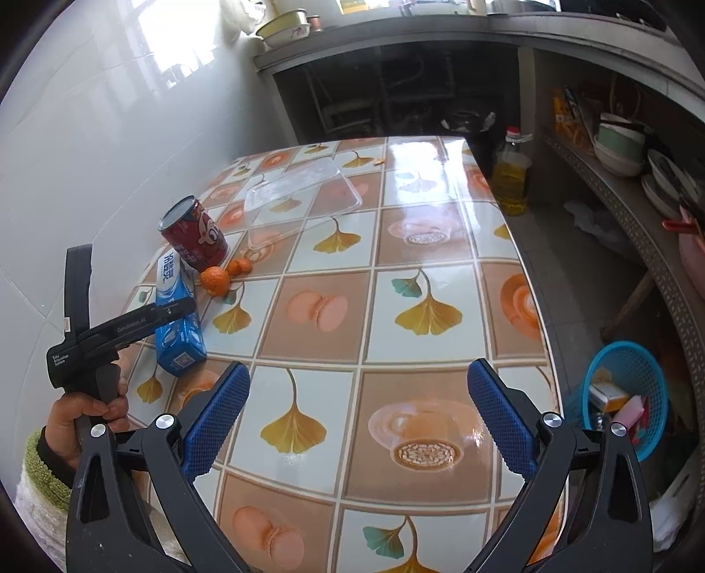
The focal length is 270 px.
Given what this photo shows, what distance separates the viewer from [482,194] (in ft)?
0.95

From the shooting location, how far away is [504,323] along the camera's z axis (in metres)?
0.18

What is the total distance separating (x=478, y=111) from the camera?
3.282 feet

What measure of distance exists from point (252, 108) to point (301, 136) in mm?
352

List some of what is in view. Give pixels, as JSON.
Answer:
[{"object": "clear rectangular plastic container", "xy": [304, 194]}, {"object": "round blue plastic mesh basket", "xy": [635, 357]}]

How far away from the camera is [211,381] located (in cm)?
21.3

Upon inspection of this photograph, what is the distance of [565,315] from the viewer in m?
0.62

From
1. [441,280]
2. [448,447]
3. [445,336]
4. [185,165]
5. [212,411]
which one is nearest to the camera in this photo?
[212,411]

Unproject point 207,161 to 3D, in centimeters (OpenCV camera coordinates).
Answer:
(-41.4, -35.0, 58.2)

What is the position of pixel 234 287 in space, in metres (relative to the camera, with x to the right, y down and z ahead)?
(-0.145, -0.005, 0.285)

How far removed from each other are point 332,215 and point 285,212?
0.264 ft

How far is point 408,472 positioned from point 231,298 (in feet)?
0.80

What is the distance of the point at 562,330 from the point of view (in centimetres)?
60.1

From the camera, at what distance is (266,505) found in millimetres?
135

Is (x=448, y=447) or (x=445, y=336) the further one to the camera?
(x=445, y=336)

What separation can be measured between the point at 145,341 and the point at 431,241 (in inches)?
14.47

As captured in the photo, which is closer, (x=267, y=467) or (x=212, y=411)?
(x=212, y=411)

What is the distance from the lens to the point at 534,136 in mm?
678
